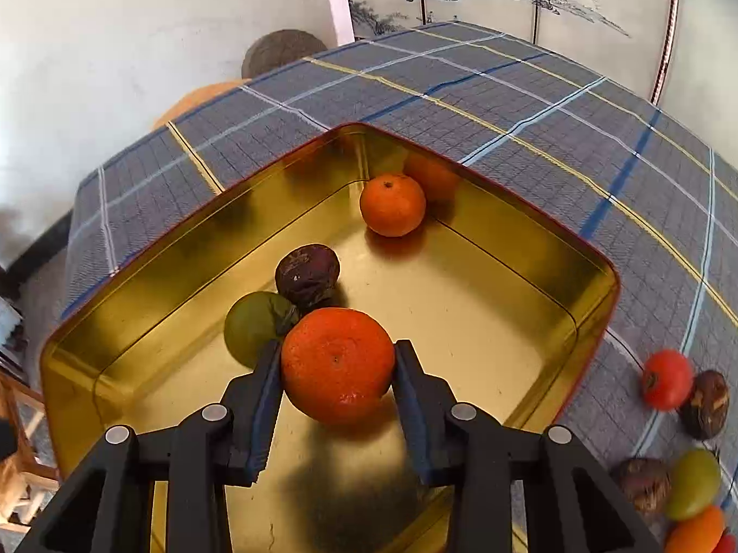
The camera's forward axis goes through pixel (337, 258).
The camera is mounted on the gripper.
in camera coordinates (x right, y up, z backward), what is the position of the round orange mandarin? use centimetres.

(0.0, -3.2, -10.2)

